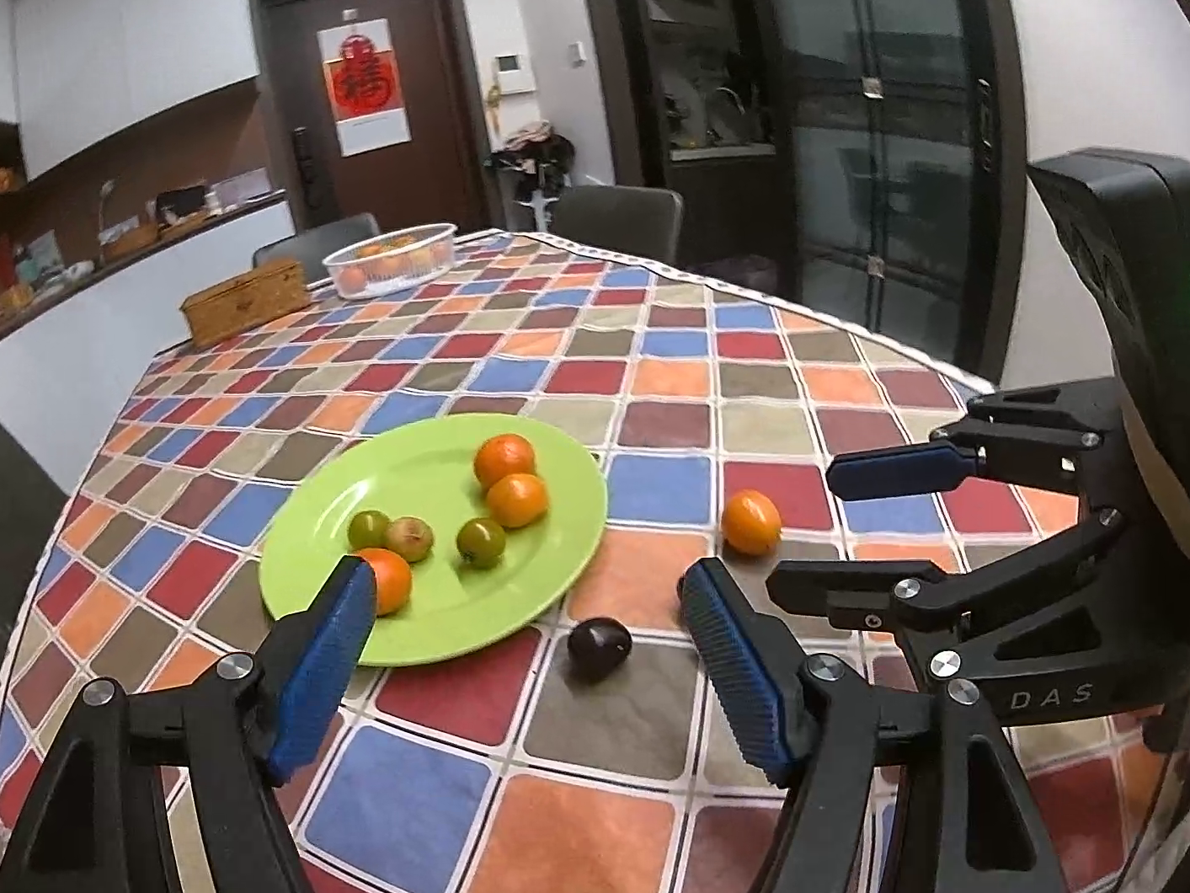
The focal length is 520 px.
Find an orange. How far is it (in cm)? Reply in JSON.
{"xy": [519, 497], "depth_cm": 29.2}
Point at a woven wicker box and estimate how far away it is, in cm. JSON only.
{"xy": [242, 303], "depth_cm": 85.0}
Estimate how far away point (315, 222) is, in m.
2.124
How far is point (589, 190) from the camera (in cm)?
90.3
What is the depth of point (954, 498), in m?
0.250
